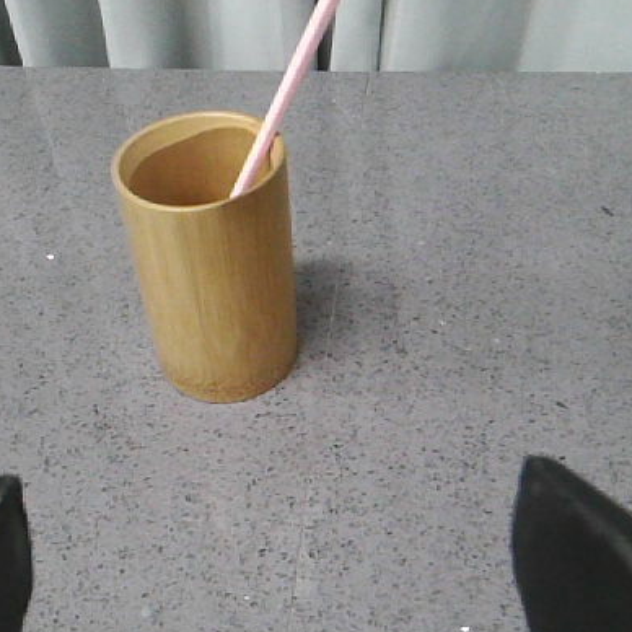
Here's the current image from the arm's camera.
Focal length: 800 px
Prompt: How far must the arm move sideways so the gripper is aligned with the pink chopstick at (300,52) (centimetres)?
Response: Right: 1.0 cm.

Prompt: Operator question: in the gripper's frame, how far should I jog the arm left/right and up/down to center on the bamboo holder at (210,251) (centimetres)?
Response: Left: 2.8 cm, then down: 2.9 cm.

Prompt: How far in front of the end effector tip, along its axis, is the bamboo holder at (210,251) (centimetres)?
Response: Approx. 23.5 cm.

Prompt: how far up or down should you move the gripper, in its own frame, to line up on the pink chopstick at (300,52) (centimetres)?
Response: Up: 5.2 cm.

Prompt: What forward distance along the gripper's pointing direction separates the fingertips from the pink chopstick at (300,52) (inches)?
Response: Approx. 10.5 in.

